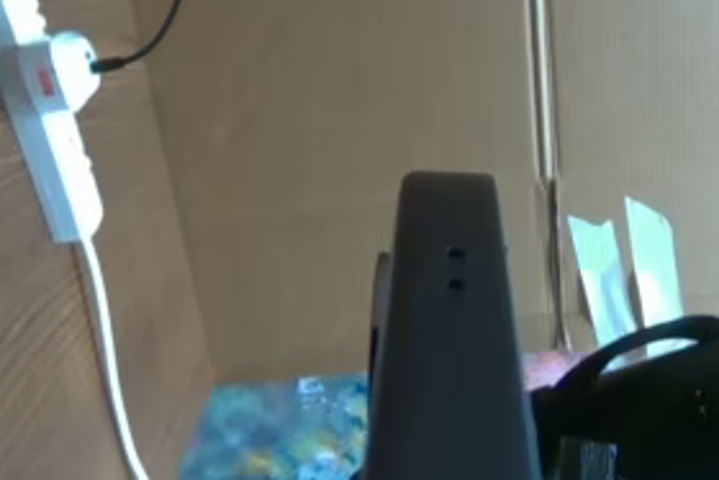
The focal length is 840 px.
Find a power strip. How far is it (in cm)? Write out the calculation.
Pixel: (42, 62)
Edge pixels: (7, 107), (96, 74)
Apparent size = sqrt((96 - 7)^2 + (107 - 74)^2) = 95 px
Physical size: about 6.6 cm
Distance = focal length * physical size / apparent size = 840 * 6.6 / 95 = 58.4 cm
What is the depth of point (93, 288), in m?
0.689
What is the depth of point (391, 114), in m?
0.951
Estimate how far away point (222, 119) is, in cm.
95.3
